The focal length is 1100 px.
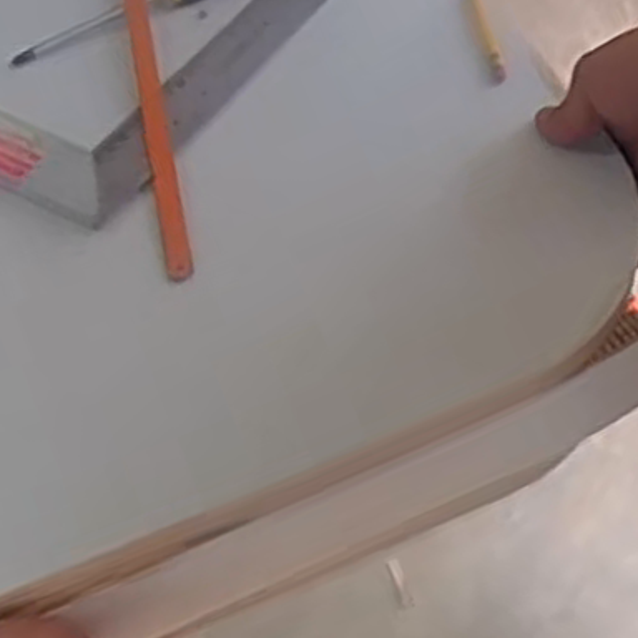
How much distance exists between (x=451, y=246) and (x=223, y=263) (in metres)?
0.111

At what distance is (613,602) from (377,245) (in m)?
0.960

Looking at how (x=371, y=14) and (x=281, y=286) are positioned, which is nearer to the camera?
(x=281, y=286)

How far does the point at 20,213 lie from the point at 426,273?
0.203m

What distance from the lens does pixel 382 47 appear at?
621 mm

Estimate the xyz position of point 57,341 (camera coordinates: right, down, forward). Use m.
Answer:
(-0.119, 0.010, 0.512)

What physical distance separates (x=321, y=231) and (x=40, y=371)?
149 mm

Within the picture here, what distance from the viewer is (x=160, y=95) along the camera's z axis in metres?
0.592

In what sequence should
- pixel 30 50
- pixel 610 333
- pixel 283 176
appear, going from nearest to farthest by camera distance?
pixel 610 333
pixel 283 176
pixel 30 50

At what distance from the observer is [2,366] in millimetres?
505

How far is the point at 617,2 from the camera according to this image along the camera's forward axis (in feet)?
6.676

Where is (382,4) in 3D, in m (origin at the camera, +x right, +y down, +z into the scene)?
(0.038, -0.188, 0.643)

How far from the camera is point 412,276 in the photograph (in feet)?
1.752

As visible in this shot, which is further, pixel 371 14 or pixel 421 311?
pixel 371 14

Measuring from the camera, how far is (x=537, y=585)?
1.341m

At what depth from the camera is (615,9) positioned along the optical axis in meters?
2.018

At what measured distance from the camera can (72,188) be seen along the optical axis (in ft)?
1.825

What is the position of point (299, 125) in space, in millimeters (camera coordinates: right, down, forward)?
(-10, -104, 586)

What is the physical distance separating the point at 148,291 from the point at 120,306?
0.048 ft

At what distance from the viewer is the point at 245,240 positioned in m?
0.540

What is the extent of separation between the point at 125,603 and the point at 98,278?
0.491ft

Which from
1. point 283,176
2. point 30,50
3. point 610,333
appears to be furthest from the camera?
point 30,50

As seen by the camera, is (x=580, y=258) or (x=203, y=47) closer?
(x=580, y=258)
